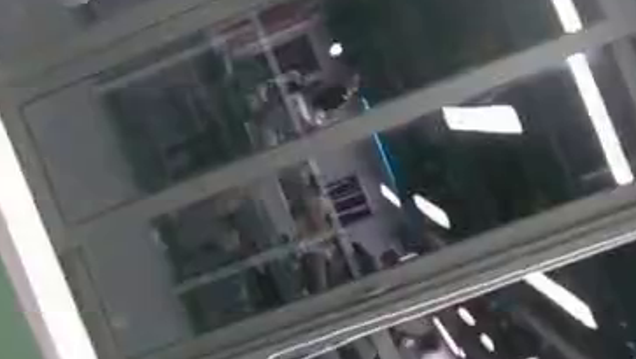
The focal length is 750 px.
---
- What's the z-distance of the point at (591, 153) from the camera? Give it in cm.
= 270
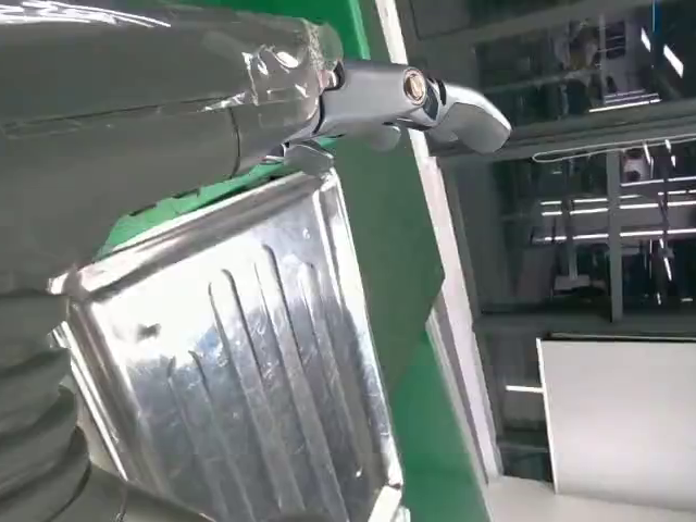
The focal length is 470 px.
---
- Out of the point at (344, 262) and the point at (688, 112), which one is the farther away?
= point at (688, 112)
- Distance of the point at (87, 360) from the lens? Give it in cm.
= 21
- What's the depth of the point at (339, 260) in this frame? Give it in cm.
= 41
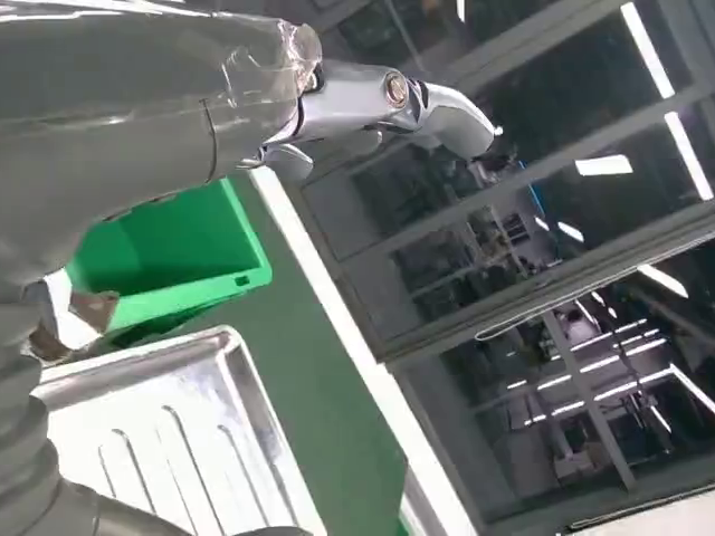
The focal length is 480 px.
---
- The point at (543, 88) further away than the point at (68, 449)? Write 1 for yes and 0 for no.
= 1
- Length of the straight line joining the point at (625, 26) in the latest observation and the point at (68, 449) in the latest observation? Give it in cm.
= 271
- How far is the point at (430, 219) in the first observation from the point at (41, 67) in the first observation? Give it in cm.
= 146
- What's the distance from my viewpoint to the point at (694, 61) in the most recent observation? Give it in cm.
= 212
